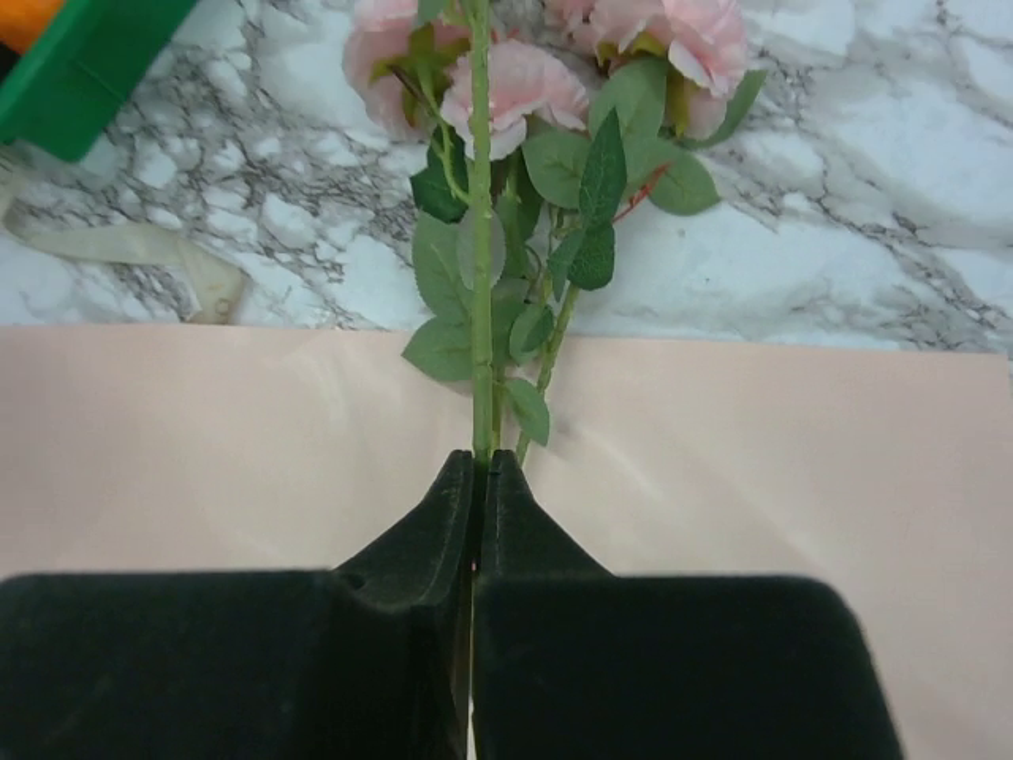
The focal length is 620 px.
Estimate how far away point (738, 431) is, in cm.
29.7
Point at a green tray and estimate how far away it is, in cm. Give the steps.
Position in the image: (65, 91)
Edge pixels: (44, 32), (128, 94)
Size in the image = √((128 - 44)² + (94 - 32)²) = 104 px
Actual size ≈ 5.5 cm
Depth = focal length · actual size / size in the image = 620 · 5.5 / 104 = 32.8 cm
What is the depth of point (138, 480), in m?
0.330
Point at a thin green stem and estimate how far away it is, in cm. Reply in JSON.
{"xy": [567, 307], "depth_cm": 30.0}
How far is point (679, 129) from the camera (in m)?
0.303
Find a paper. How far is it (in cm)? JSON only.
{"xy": [163, 447], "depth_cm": 33.1}
